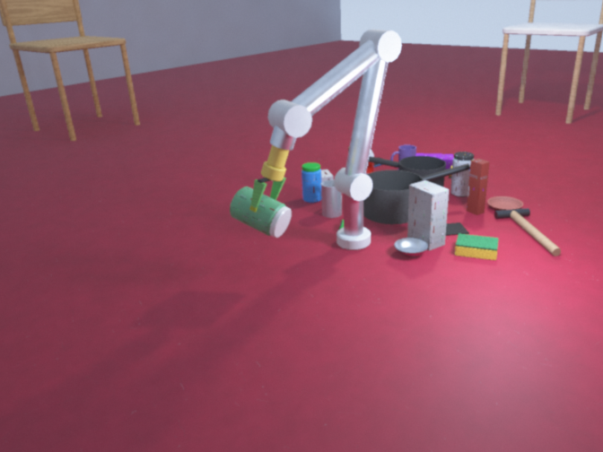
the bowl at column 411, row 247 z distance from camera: 150 centimetres
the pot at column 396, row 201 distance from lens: 162 centimetres
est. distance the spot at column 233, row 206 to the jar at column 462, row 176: 87 centimetres
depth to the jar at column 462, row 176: 180 centimetres
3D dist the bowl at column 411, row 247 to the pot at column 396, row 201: 19 centimetres
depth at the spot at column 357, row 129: 141 centimetres
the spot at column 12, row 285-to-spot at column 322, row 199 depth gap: 29 centimetres
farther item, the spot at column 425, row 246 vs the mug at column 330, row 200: the mug at column 330, row 200
